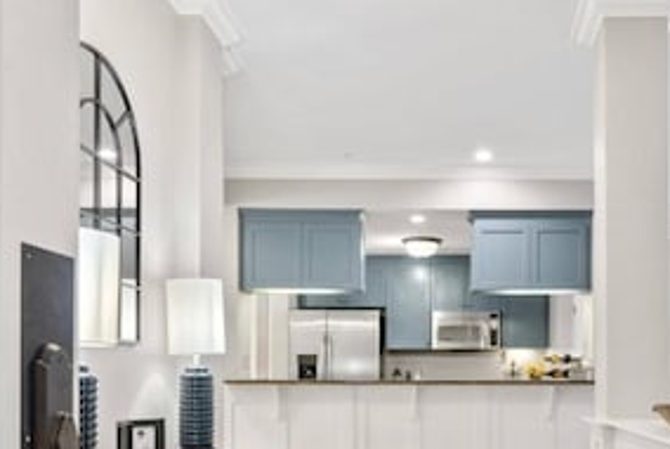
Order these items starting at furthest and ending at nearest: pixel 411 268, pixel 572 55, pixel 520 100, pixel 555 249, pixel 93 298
1. pixel 411 268
2. pixel 555 249
3. pixel 520 100
4. pixel 572 55
5. pixel 93 298

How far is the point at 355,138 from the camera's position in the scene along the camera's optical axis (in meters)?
5.35

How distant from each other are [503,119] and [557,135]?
0.50m

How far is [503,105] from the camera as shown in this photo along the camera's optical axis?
454 cm

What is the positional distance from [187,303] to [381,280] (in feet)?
19.5

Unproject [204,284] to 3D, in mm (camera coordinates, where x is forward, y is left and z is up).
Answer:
(2836, 471, -235)

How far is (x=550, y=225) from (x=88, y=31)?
410 cm

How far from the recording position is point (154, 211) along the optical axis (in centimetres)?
303

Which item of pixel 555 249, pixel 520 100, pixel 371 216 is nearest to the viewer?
pixel 520 100

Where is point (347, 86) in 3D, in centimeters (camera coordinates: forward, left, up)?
(444, -10, 78)

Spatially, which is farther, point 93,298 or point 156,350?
point 156,350

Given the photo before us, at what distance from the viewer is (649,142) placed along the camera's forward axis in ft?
9.90

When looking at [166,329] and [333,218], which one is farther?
[333,218]

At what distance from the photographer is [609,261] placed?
2977 mm

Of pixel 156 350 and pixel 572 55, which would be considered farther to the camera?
pixel 572 55

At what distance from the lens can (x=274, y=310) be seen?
7658mm

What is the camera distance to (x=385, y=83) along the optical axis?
437 cm

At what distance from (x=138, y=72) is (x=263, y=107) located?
1864 millimetres

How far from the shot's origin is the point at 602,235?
3037 mm

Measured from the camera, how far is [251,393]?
5241 mm

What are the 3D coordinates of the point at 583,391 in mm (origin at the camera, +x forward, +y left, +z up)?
(4917, -1774, -1177)

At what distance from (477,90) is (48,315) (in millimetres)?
3849

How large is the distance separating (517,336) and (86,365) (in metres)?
6.28
